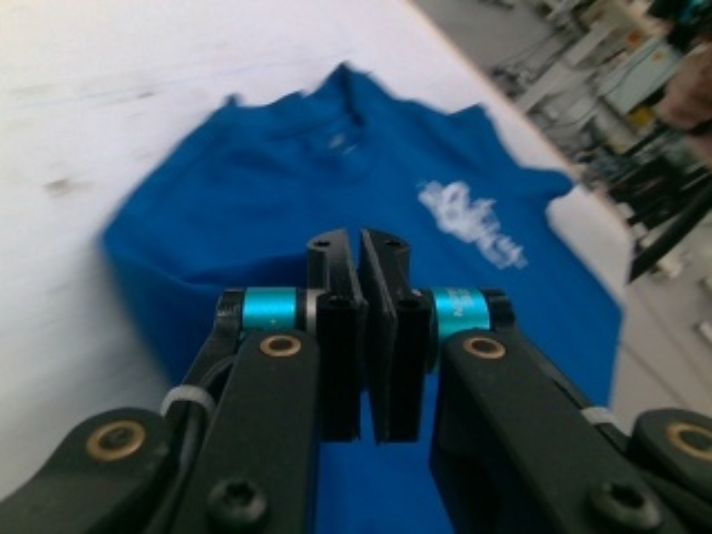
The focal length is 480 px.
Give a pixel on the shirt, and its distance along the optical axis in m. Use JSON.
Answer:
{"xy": [308, 201], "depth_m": 0.246}

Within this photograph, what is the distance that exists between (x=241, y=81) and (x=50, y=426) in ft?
0.716

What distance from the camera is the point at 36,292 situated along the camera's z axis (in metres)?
0.141

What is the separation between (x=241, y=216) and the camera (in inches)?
8.30

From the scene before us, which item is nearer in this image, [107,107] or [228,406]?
[228,406]

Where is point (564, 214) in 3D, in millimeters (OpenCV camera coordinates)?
(196, -50, 478)

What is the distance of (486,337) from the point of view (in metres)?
0.078

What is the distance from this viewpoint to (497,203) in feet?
1.267

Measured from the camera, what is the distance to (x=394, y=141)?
1.111 feet

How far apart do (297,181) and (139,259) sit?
10.4cm

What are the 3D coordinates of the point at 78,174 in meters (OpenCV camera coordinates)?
(-0.106, -0.036, 0.175)

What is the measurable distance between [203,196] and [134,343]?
0.249 feet

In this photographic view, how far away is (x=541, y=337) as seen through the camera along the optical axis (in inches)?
12.60

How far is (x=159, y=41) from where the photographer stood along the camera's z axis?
253 mm

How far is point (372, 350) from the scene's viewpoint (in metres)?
0.096

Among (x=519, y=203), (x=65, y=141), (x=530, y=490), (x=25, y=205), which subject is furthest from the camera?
(x=519, y=203)

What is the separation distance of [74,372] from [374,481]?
0.113m

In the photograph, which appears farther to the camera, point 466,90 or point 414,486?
point 466,90
